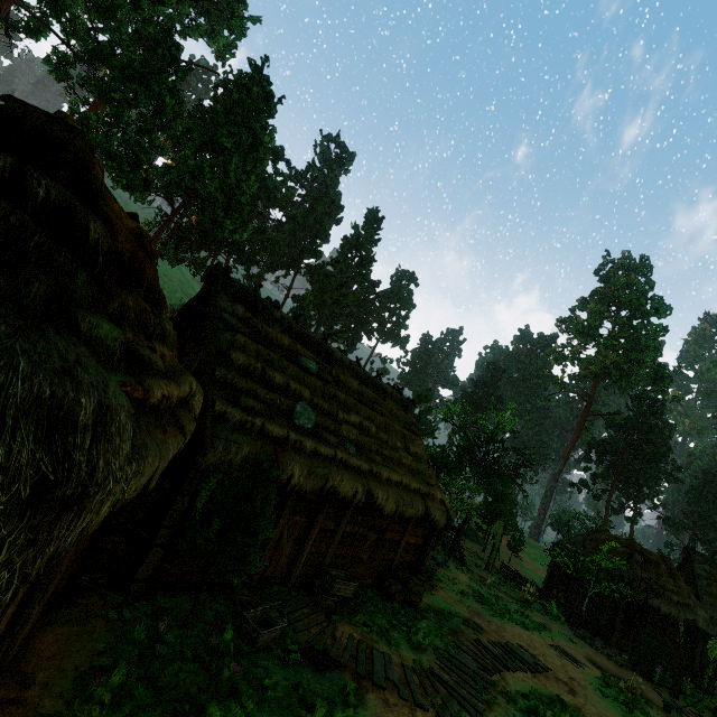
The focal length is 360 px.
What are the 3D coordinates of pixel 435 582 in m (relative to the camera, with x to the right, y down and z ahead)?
(3.83, 11.14, 17.88)

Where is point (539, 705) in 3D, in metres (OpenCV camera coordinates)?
(5.38, 10.31, 10.66)

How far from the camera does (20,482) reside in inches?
78.8

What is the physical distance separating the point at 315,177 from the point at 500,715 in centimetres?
6345

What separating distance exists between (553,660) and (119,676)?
1655 cm

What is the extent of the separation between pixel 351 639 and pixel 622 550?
24146 mm

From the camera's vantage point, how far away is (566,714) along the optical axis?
10891mm

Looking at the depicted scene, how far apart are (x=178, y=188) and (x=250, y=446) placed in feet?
93.1

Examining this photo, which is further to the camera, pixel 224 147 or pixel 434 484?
pixel 224 147

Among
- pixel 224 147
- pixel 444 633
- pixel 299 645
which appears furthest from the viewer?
pixel 224 147

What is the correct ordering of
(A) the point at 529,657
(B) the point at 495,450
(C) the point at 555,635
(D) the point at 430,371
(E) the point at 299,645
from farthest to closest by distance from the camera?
(D) the point at 430,371 > (B) the point at 495,450 > (C) the point at 555,635 > (A) the point at 529,657 > (E) the point at 299,645

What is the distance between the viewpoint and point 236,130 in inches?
1281

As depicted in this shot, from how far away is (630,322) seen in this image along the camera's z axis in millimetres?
59094

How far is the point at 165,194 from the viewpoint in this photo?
29984 millimetres

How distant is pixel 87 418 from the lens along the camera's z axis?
2430 mm

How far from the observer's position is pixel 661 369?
54.1m

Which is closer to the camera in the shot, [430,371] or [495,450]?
[495,450]

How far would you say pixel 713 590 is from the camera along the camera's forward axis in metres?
24.9

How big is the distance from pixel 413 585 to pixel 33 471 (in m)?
14.6

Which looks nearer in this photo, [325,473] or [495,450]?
[325,473]

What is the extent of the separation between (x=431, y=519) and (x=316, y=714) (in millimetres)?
9657

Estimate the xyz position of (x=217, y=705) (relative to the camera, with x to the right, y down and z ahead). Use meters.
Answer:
(-2.32, 5.72, 5.91)

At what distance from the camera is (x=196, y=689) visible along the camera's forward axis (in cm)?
597
